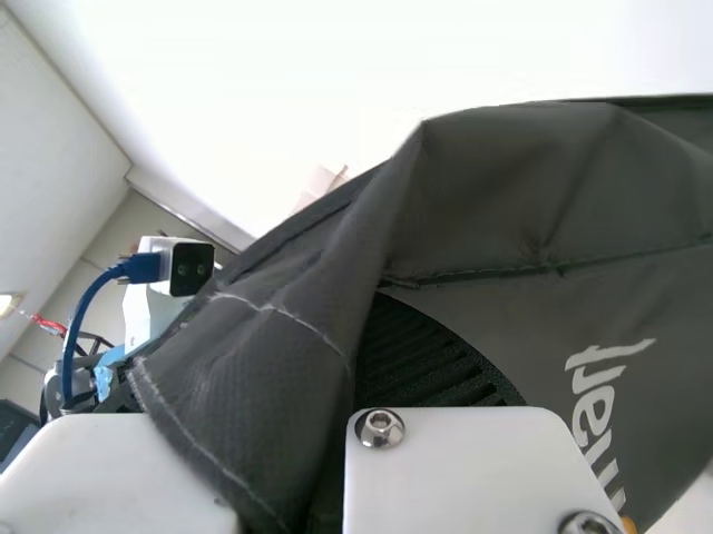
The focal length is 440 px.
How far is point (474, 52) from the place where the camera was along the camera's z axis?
477 mm

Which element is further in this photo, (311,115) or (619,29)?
(311,115)

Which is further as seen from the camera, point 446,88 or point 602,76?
point 446,88

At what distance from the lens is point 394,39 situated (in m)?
0.547

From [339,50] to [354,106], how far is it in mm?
97

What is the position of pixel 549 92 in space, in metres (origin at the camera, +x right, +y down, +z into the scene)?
(0.195, -0.176, 0.439)

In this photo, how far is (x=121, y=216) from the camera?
11.659 ft

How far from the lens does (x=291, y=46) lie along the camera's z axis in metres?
0.706

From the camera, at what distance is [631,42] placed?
0.348 meters

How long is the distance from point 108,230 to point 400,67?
11.856ft

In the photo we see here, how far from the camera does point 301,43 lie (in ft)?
2.249

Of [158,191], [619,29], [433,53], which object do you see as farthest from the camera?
[158,191]

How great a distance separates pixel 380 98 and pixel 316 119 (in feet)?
0.694

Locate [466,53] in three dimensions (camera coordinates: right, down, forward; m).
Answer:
(0.121, -0.237, 0.485)

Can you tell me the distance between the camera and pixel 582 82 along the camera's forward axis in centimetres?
40.8

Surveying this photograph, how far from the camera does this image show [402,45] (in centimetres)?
54.5

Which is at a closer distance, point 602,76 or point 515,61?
point 602,76

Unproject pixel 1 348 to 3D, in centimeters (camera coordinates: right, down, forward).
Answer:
(-264.3, 61.3, 321.8)

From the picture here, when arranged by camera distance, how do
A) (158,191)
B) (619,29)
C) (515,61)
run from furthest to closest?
(158,191) → (515,61) → (619,29)

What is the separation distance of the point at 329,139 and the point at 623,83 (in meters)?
0.567

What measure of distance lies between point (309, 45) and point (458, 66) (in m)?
0.278

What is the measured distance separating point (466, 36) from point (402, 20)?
9.2cm

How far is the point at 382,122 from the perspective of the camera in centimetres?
70.1
